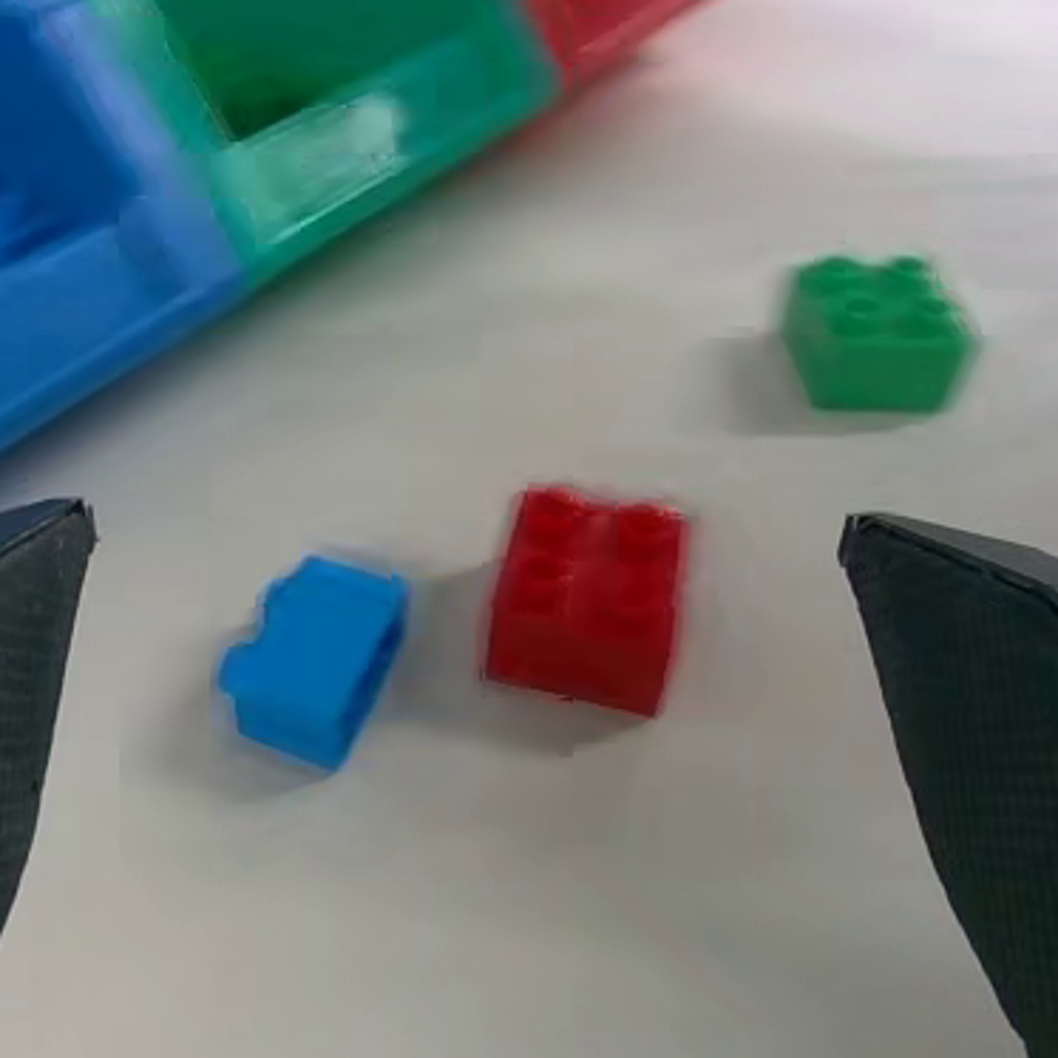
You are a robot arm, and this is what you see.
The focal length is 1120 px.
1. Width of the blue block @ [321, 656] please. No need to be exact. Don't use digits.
twenty-five millimetres
